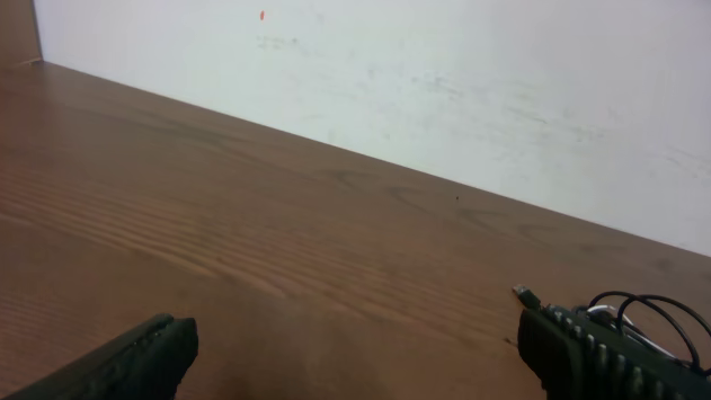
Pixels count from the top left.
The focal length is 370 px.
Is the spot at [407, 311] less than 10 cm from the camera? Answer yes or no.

no

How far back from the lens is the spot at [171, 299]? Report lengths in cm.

28.6 cm

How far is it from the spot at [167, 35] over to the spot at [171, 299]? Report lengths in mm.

445 mm

